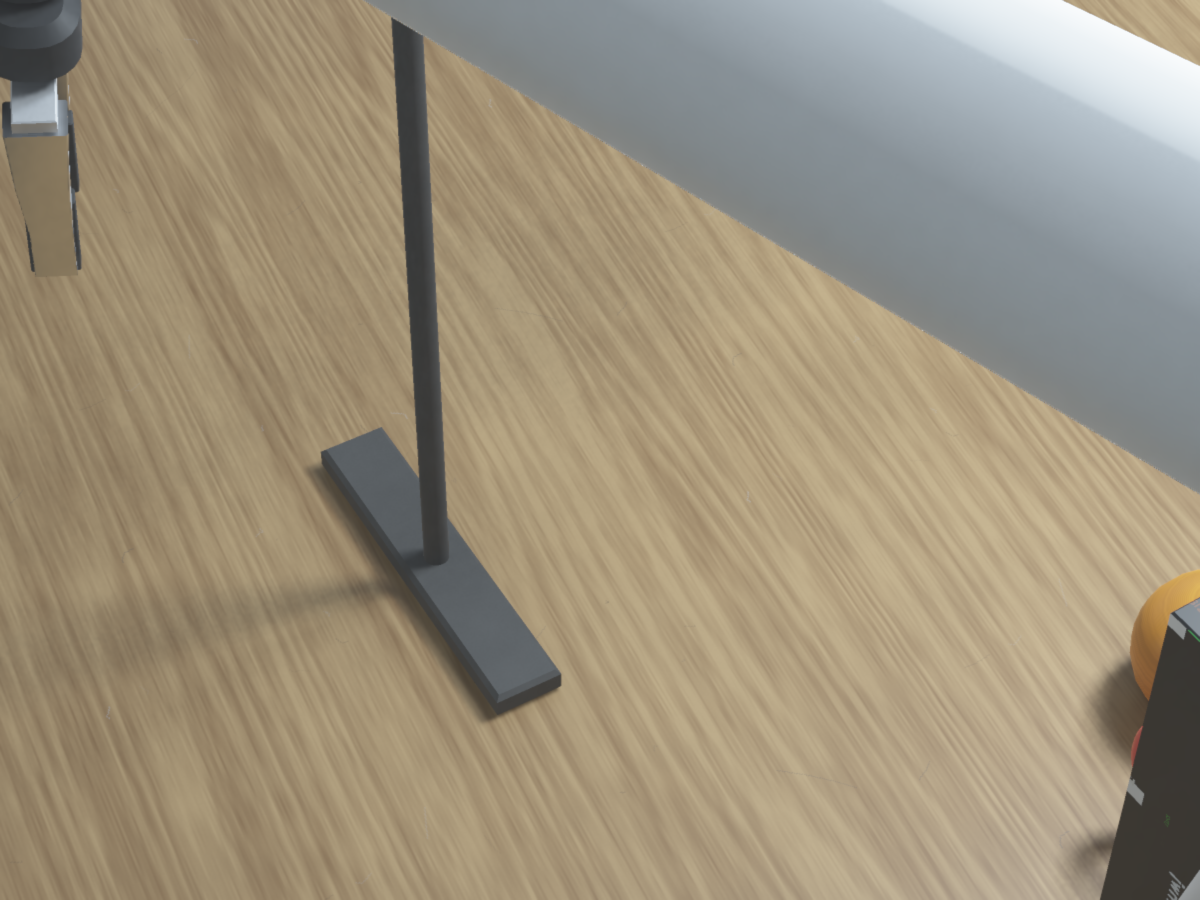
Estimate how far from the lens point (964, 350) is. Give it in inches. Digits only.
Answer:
22.0
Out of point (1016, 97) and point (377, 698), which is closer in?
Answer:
point (1016, 97)
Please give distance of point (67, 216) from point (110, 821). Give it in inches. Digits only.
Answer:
10.1
